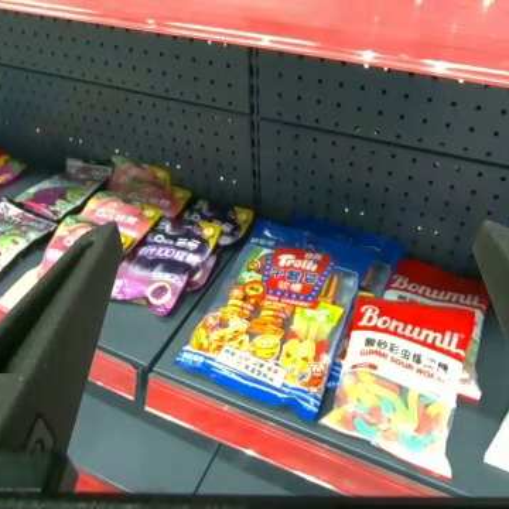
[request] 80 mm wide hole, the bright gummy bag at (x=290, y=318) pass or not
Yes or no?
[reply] No.
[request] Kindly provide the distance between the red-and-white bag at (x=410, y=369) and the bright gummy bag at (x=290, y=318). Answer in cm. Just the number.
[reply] 13.6
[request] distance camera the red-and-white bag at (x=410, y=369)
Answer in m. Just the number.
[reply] 0.472
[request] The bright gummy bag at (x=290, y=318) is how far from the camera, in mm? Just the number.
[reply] 520
